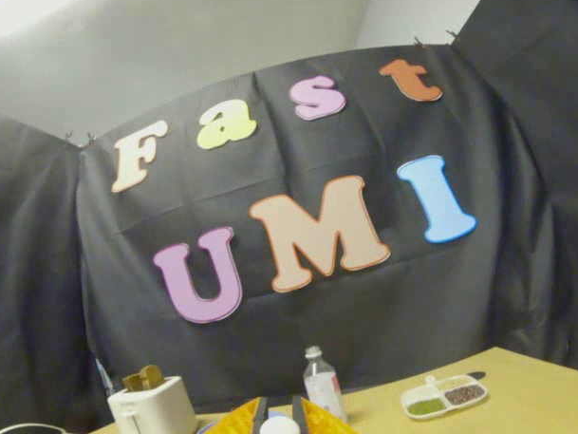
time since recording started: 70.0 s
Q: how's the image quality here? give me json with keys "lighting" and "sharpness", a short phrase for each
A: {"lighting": "bright enough to see clearly", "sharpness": "a bit soft"}
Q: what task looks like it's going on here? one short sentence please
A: it's hard to tell, but the gripper seems to be facing a tabletop and isn't clearly handling anything yet.
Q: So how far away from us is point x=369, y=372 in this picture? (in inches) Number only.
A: 29.4
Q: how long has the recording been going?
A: 70.0 seconds
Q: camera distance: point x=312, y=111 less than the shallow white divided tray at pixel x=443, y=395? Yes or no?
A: No
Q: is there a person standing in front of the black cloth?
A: no, nobody's there
